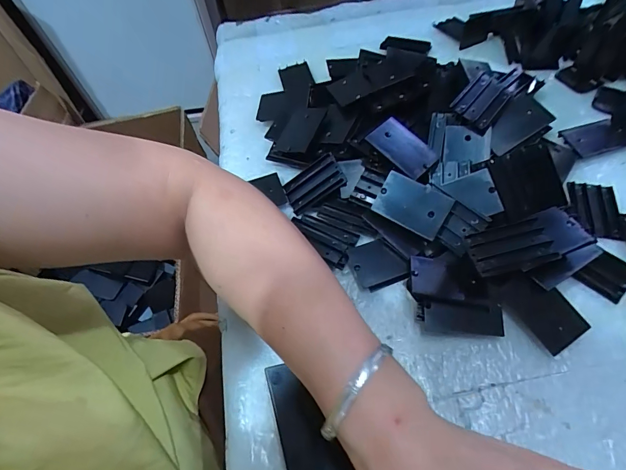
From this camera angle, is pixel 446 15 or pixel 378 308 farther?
pixel 446 15

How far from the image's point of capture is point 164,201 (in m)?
0.224

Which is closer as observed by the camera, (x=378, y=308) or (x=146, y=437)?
(x=146, y=437)

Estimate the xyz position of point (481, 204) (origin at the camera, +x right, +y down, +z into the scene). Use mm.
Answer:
(128, -23, 289)

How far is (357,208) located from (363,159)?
4.5 centimetres

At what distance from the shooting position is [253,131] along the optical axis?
15.57 inches

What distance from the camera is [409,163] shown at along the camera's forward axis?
30.6 centimetres

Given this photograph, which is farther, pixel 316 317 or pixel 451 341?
pixel 451 341

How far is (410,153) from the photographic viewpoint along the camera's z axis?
1.016ft

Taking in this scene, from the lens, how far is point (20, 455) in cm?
15.1

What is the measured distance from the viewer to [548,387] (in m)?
0.255

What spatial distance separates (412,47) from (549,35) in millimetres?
140

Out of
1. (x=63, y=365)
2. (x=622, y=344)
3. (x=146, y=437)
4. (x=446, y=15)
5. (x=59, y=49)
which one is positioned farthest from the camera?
(x=59, y=49)

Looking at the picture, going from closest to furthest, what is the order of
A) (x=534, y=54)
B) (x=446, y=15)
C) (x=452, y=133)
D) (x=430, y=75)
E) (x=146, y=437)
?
(x=146, y=437), (x=452, y=133), (x=430, y=75), (x=534, y=54), (x=446, y=15)

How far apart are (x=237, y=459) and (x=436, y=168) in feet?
0.854

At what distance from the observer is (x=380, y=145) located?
0.321m

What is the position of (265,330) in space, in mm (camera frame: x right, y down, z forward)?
(-27, 54, 217)

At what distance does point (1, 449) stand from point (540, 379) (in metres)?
0.297

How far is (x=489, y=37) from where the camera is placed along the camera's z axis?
0.444 m

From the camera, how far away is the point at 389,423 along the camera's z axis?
16.8 centimetres

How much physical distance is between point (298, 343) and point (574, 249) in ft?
0.680

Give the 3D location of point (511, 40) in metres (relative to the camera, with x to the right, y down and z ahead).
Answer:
(0.237, -0.232, 0.454)

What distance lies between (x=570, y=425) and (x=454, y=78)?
0.284 metres
